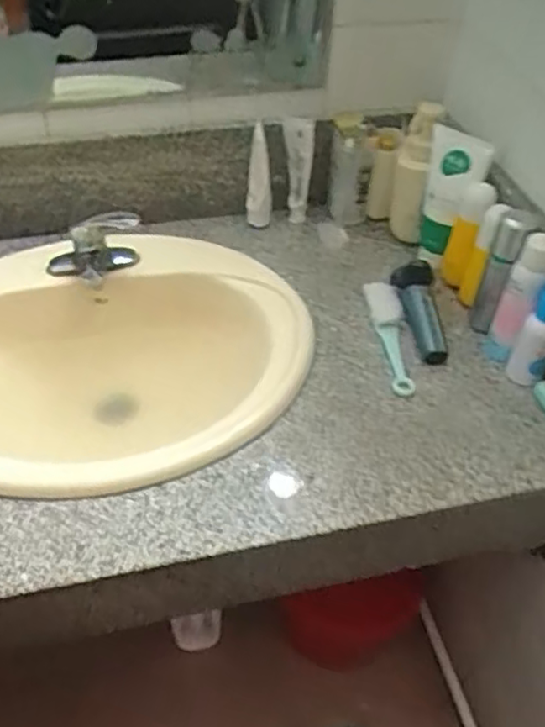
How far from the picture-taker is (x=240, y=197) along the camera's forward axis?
1019 millimetres

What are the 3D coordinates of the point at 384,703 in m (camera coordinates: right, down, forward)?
(0.213, 0.647, 1.228)

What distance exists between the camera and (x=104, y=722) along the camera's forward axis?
3.955 ft

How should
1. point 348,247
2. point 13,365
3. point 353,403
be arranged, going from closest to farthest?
point 353,403 < point 13,365 < point 348,247

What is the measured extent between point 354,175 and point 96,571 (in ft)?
2.193

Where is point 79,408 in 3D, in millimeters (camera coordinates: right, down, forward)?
(-267, 62, 892)

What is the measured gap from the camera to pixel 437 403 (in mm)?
780

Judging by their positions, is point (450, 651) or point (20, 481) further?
point (450, 651)

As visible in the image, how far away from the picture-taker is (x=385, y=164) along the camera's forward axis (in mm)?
949

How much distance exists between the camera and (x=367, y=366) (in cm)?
81.6

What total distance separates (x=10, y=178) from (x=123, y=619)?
0.621 meters

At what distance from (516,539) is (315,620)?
2.035 ft

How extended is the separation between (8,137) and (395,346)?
1.958ft

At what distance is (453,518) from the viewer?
0.736m

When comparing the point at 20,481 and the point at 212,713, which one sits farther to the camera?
the point at 212,713

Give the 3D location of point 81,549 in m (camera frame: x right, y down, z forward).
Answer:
(-0.187, 0.182, 0.628)

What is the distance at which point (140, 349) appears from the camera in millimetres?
921

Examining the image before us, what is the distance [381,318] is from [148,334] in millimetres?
328

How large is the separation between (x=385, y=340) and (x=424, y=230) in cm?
20.7

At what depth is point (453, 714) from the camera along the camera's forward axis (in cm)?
120.6

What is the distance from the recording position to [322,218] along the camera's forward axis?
40.58 inches

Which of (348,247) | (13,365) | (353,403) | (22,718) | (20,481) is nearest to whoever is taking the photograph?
(20,481)

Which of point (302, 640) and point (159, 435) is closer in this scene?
point (159, 435)
